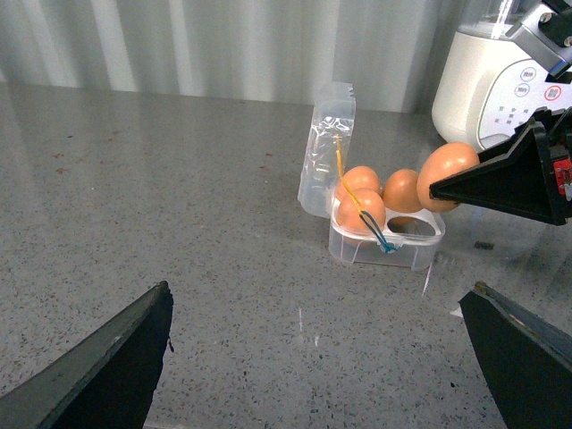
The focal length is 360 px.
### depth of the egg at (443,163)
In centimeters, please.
Roughly 26.7cm.

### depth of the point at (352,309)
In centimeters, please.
Roughly 27.2cm.

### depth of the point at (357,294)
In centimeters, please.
Roughly 28.5cm.

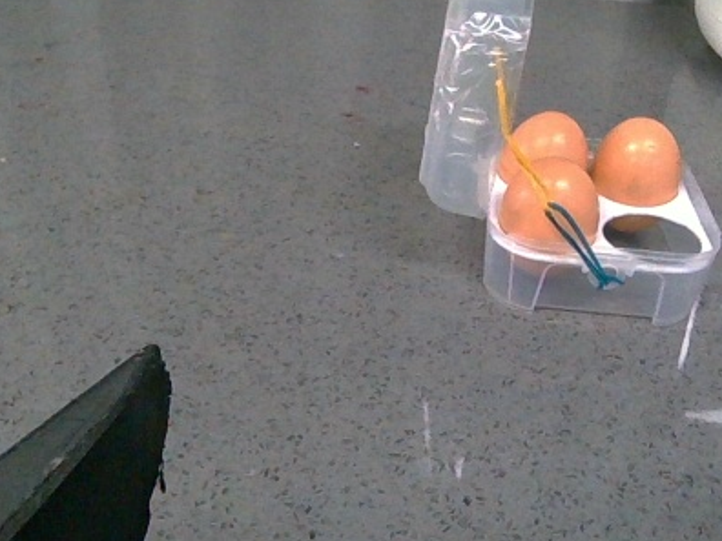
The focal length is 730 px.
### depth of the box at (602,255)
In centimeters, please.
Roughly 29.2cm.

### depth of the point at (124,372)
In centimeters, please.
Roughly 9.4cm.

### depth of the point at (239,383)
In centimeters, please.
Roughly 28.0cm.

